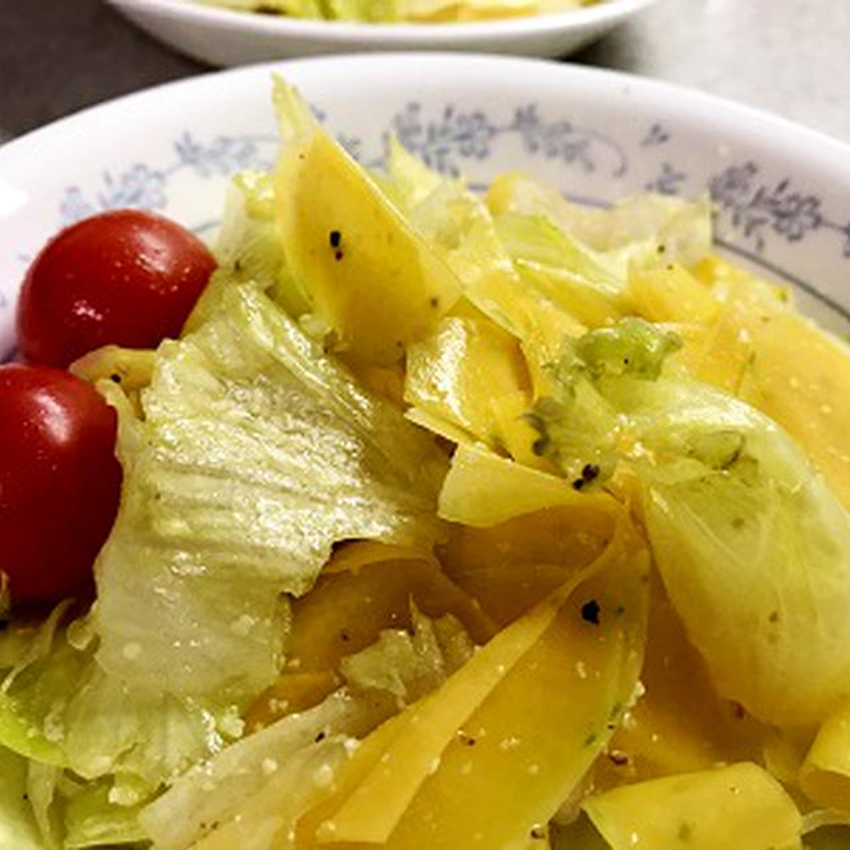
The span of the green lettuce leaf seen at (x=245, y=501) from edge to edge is 4cm.
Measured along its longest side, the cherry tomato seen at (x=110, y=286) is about 3cm.
